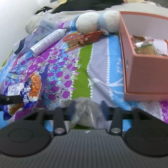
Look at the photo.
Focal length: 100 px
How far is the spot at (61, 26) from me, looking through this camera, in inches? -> 19.1 inches
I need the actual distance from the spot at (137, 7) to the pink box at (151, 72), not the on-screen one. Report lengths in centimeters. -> 75.6 centimeters
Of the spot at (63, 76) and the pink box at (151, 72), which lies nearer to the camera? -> The pink box at (151, 72)
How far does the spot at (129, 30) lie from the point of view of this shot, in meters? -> 0.326 meters
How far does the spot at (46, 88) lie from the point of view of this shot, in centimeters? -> 24.8 centimeters
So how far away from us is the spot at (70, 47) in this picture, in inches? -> 15.2 inches
